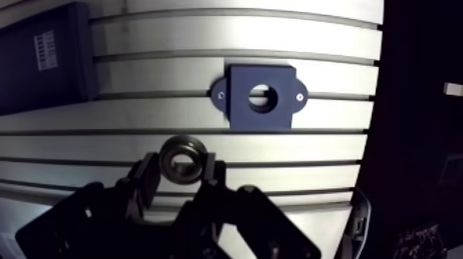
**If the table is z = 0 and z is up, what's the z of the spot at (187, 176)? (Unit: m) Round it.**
It's 0.16 metres up.

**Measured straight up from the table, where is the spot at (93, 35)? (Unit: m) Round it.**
It's 0.00 metres up.

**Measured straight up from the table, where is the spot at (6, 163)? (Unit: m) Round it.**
It's 0.00 metres up.

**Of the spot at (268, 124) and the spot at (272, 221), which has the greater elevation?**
It's the spot at (272, 221).

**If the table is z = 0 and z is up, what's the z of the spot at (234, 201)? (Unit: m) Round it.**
It's 0.21 metres up.

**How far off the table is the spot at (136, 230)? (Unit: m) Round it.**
It's 0.24 metres up.

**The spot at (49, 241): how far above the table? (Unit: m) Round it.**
It's 0.25 metres up.

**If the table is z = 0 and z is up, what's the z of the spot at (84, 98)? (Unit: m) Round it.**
It's 0.03 metres up.

